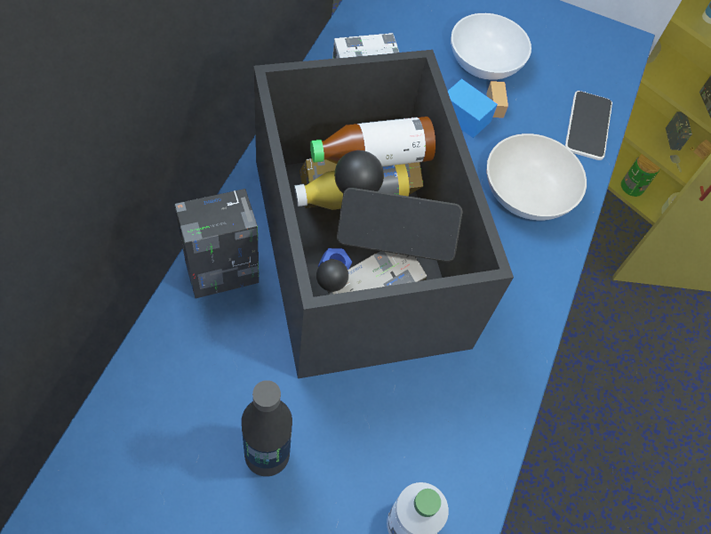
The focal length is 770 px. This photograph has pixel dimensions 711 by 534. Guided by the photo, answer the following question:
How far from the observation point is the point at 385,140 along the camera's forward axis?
105.9 centimetres

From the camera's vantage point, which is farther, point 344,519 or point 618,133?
point 618,133

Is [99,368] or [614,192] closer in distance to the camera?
[99,368]

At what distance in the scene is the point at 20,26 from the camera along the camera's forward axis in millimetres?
768

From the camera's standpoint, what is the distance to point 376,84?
3.724ft

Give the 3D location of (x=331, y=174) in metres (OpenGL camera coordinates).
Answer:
(-0.033, 0.130, -1.093)

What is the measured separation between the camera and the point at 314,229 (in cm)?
120.1

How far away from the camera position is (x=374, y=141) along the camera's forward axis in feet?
3.466

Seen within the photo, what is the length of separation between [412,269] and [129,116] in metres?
0.442

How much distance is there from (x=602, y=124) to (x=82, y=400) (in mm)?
1018

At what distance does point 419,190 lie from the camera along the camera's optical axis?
1232mm

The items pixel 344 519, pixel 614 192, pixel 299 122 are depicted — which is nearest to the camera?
pixel 344 519

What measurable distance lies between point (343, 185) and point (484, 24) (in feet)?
1.924

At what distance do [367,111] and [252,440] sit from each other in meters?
0.546

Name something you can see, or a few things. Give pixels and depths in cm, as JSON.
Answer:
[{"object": "ball", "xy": [332, 275], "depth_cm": 99.1}, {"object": "phone", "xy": [588, 125], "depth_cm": 135.5}, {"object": "box", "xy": [219, 242], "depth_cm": 101.5}, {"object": "bottle", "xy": [380, 141], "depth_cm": 105.8}]

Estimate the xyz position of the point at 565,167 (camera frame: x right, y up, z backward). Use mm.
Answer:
(348, 164, -1276)

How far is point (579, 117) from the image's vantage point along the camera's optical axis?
1.362m

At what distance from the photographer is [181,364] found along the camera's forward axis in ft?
3.526
